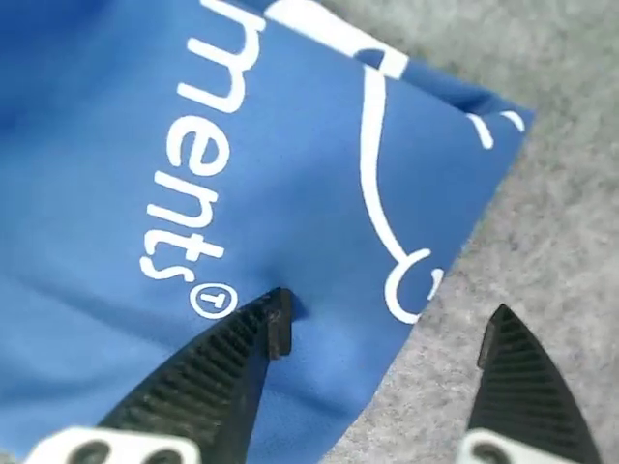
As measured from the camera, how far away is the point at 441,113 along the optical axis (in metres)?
0.109

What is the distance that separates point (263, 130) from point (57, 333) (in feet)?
0.333

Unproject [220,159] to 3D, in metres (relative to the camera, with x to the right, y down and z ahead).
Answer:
(-0.028, -0.021, 0.125)

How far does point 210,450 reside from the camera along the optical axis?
7.4 centimetres

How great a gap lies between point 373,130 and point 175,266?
0.247ft

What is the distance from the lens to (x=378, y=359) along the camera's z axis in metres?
0.151

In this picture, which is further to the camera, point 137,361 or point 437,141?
point 137,361

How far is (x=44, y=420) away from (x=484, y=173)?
0.176m

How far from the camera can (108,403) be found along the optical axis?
16.0 cm

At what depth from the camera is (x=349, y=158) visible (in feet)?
0.393

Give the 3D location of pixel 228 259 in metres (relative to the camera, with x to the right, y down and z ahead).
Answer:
(-0.028, 0.009, 0.138)

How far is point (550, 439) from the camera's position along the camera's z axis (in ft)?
0.245

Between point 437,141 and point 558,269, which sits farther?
point 558,269

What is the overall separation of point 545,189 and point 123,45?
0.119 m

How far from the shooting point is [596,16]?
0.333ft

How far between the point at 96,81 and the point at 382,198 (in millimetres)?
83

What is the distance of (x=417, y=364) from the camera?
0.157 m

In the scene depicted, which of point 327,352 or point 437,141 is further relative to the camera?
point 327,352

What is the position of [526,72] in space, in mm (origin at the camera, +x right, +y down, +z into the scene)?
(51, -40, 108)

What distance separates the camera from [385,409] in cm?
17.0

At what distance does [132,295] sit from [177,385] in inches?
2.47
